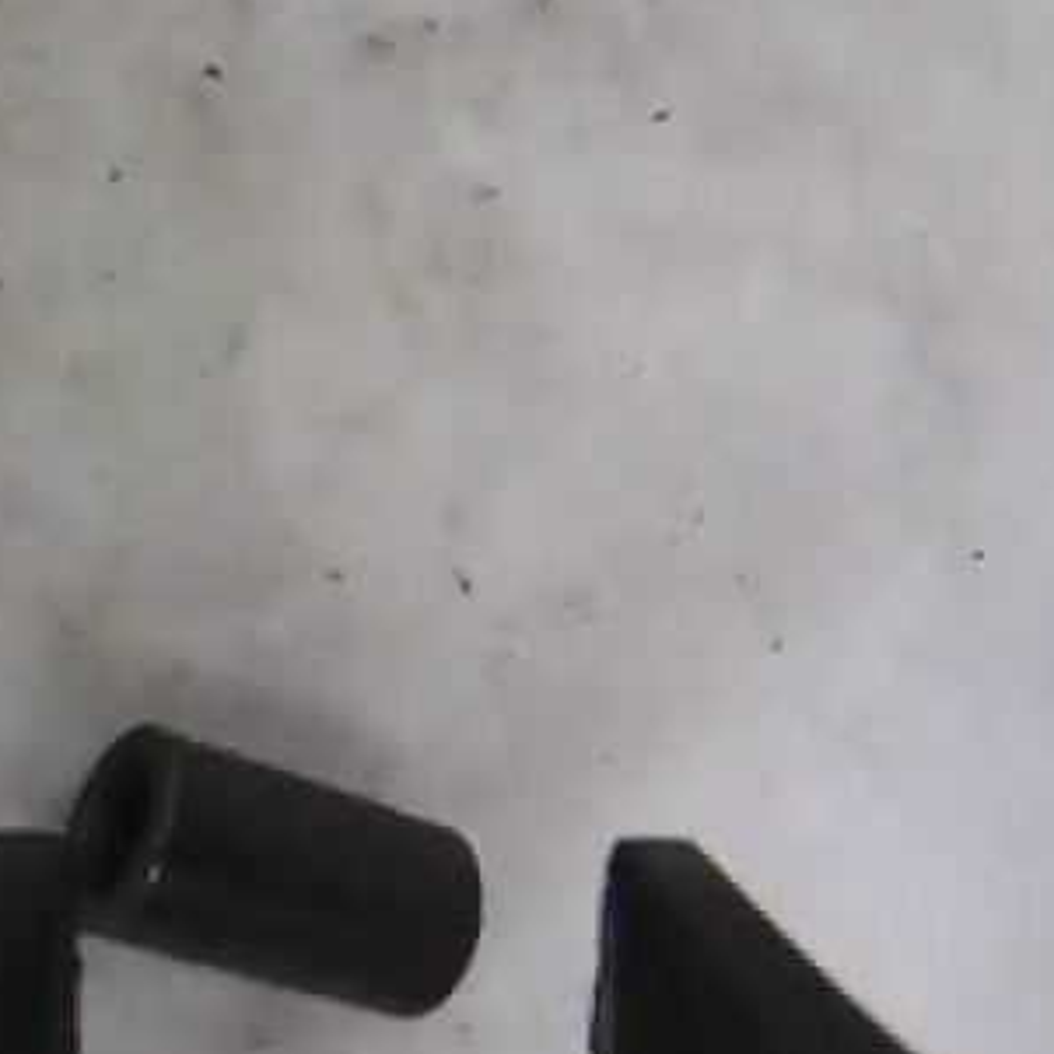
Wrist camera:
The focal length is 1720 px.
Query: Splitting the photo down the middle, which half would be wrong to throw away if the part of the white bench cover at (313, 124) is needed, left or right?
Result: left
Query: Would a gripper nudging the white bench cover at (313, 124) straight to the image's vertical midline push it left or right?
Result: right
